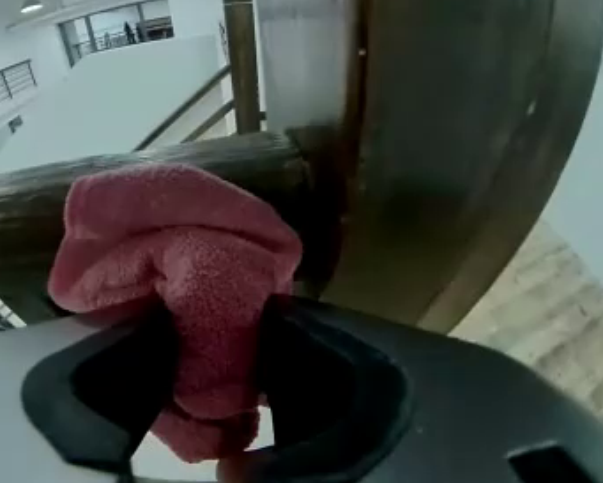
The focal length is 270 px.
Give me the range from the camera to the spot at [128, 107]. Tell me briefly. The spot at [128, 107] appears at a camera distance of 128.0 centimeters.
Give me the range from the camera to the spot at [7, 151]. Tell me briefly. The spot at [7, 151] appears at a camera distance of 118.2 centimeters.
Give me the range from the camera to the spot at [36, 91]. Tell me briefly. The spot at [36, 91] appears at a camera distance of 451.4 centimeters.
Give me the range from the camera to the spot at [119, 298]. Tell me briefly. The spot at [119, 298] appears at a camera distance of 9.2 centimeters.
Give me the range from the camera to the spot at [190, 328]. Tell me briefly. The spot at [190, 328] appears at a camera distance of 9.7 centimeters.
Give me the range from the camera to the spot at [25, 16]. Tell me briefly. The spot at [25, 16] appears at a camera distance of 291.8 centimeters.
